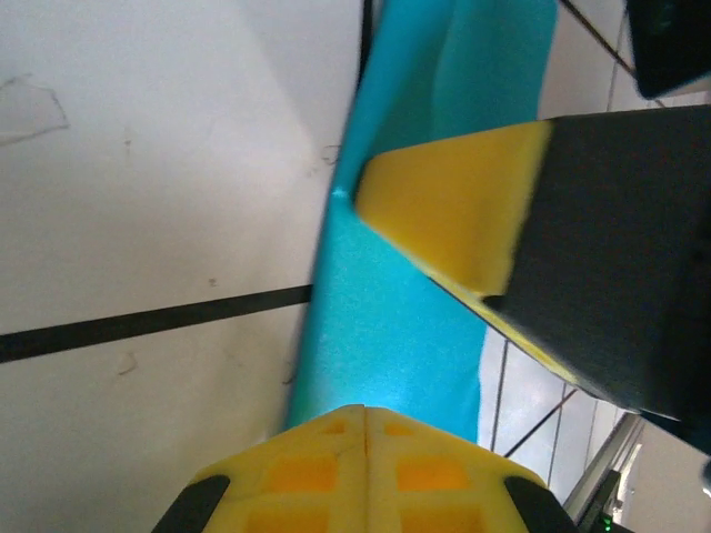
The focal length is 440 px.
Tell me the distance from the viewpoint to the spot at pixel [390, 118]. 10.5 cm
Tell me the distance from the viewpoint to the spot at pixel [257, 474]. 6.5 cm
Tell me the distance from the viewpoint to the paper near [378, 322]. 11.7 cm
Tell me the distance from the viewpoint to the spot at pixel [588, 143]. 7.6 cm
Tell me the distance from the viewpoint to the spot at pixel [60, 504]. 6.6 cm
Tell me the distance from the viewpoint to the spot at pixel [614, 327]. 7.4 cm
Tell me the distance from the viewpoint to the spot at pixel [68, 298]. 6.2 cm
